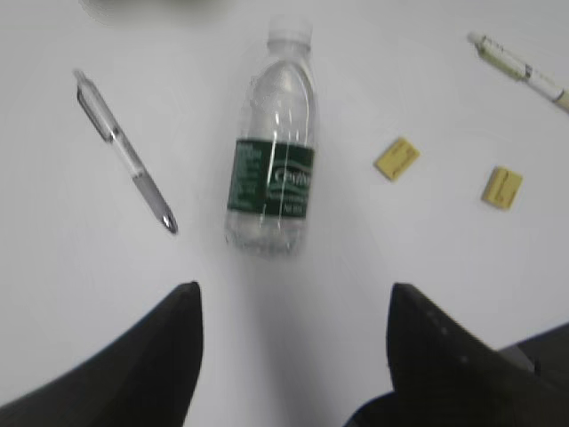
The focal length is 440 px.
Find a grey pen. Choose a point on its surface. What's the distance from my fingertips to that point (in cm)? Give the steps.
Where the fingertips would meet: pixel (294, 325), depth ≈ 12.0 cm
Grey pen: pixel (90, 98), depth ≈ 33.0 cm
Forward = object depth - fingertip depth = 33.0 - 12.0 = 21.0 cm
Right of the fingertips ≈ -14.8 cm
Down from the fingertips ≈ -10.9 cm
Straight-line distance = sqrt(forward^2 + right^2 + down^2) = sqrt(21.0^2 + (-14.8)^2 + (-10.9)^2) = 27.9 cm
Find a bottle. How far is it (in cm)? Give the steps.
Position in the image: (265, 221)
Edge pixels: (261, 255), (291, 18)
Size in pixels = sqrt((291 - 261)^2 + (255 - 18)^2) = 239 px
Physical size ≈ 17.0 cm
Distance = focal length * physical size / size in pixels = 440 * 17.0 / 239 = 31.3 cm
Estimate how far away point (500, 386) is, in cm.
7.2
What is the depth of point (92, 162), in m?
0.332
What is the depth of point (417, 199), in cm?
36.1
